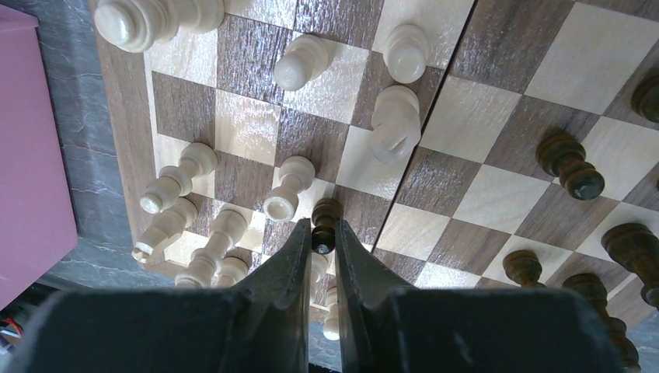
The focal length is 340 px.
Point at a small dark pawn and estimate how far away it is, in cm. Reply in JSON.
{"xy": [561, 151], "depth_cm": 12.2}
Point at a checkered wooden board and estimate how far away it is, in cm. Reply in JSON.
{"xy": [552, 58], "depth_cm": 11.4}
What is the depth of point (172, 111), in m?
0.15
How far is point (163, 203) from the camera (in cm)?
13.2
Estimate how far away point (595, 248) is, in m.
0.15
